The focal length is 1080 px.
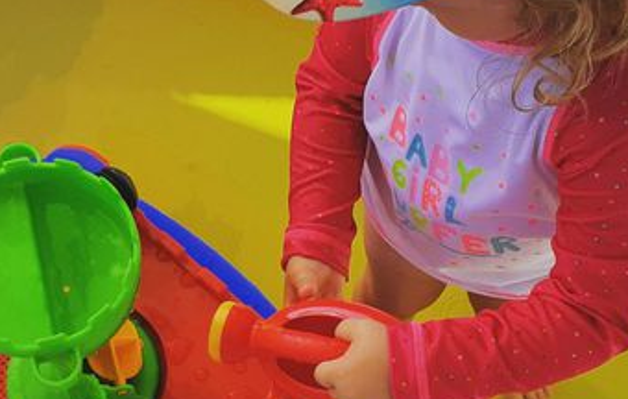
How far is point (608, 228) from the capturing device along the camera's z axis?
591 millimetres

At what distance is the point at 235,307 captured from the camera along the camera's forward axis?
0.66 meters

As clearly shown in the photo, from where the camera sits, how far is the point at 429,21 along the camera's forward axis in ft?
2.13

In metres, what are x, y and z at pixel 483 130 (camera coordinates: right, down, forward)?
(0.10, -0.04, 0.64)

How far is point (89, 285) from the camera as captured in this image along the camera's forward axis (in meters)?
0.63

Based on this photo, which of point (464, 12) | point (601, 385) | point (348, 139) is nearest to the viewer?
point (464, 12)

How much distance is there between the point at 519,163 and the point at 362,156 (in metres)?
0.16

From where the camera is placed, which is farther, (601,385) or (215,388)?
(601,385)

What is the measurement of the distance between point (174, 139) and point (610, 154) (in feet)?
1.91

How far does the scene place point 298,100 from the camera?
77cm

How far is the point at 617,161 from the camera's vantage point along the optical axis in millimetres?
573

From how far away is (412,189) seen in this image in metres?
0.72

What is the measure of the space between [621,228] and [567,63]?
0.10 meters

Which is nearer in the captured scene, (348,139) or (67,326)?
(67,326)

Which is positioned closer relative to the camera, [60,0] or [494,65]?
[494,65]

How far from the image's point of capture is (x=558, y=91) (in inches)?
22.5

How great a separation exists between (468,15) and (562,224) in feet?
0.46

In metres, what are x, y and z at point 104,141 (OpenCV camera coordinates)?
(-0.21, -0.06, 1.07)

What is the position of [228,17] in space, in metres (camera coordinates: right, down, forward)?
(-0.09, -0.19, 1.14)

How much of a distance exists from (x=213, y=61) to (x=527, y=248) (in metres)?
0.49

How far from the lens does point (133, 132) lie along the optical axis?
1077 millimetres

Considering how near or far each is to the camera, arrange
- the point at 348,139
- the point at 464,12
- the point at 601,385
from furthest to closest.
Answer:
the point at 601,385
the point at 348,139
the point at 464,12

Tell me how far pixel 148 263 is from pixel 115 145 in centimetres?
28
